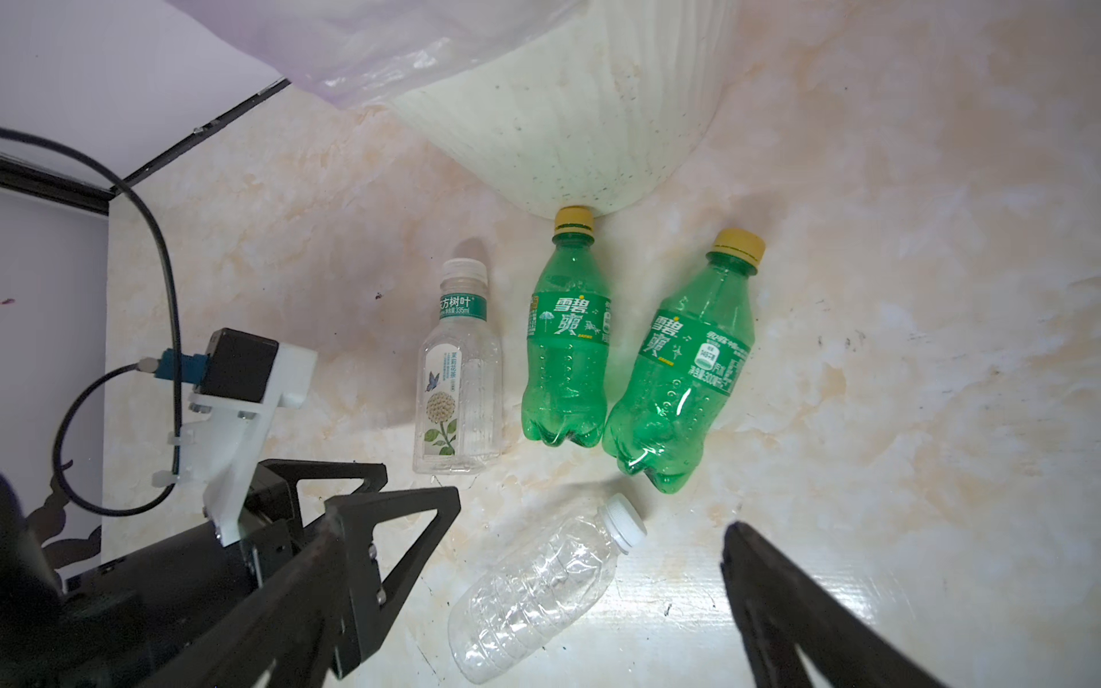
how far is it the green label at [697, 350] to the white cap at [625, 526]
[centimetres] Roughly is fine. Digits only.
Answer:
12
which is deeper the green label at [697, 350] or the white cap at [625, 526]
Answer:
white cap
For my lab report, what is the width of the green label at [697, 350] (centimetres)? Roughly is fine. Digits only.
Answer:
3
